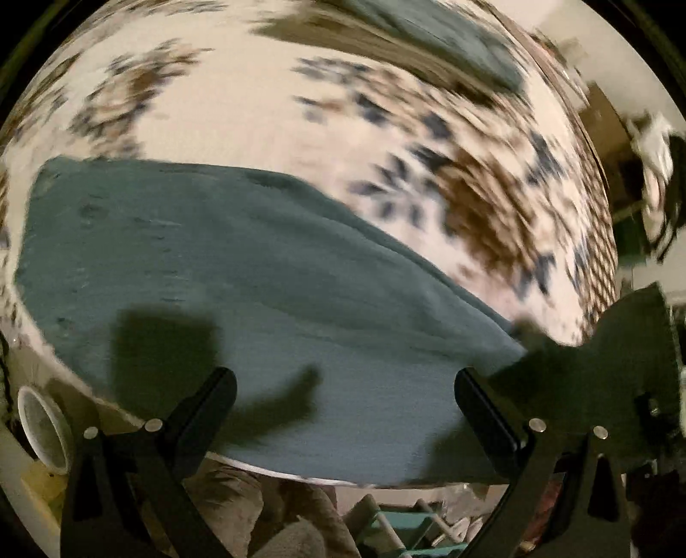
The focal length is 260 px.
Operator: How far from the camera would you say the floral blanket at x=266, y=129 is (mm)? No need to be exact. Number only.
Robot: 195
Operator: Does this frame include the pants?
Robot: yes
